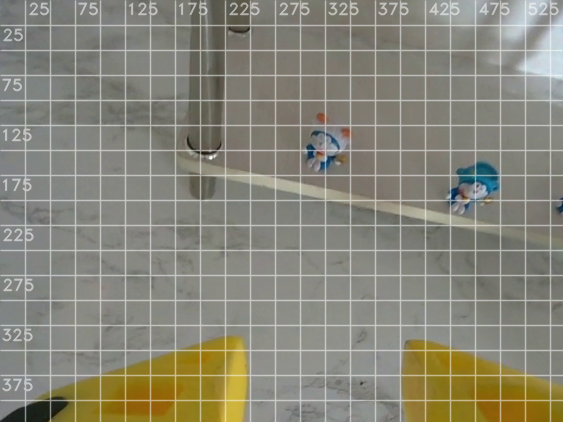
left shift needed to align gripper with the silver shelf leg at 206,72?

yep

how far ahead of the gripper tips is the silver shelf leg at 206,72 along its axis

Close to 21.4cm.

